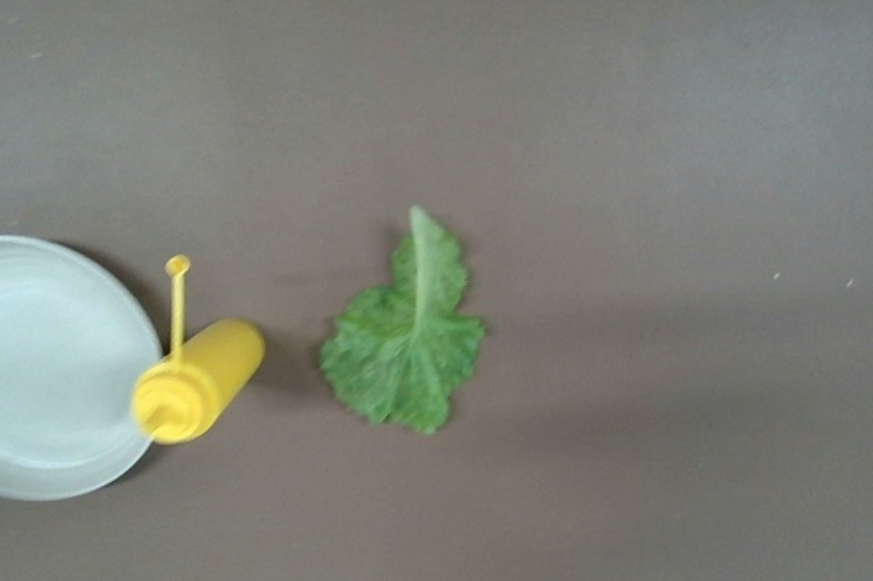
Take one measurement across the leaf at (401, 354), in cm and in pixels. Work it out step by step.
True span: about 13.8 cm
Endpoints: (360, 413), (463, 266)
Span in pixels = sqrt((463 - 360)^2 + (413 - 266)^2) = 179 px
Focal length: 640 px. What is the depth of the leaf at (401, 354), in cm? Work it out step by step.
Depth = focal length * true span / span in pixels = 640 * 13.8 / 179 = 49.3 cm
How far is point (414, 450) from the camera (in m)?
0.523
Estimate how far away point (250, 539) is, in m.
0.533
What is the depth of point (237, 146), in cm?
45.1
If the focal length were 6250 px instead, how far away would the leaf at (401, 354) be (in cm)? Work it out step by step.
Depth = focal length * true span / span in pixels = 6250 * 13.8 / 179 = 481.8 cm
